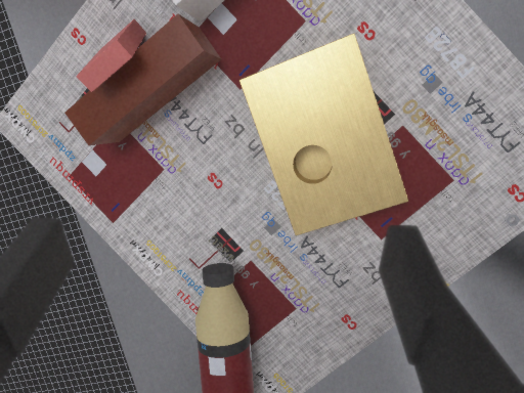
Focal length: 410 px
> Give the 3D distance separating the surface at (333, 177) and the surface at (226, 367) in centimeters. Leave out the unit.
20.2
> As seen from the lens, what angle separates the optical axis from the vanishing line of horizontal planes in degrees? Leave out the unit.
75
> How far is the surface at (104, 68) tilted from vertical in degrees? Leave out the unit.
63
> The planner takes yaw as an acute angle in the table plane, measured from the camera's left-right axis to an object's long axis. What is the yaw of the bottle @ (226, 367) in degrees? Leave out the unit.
87
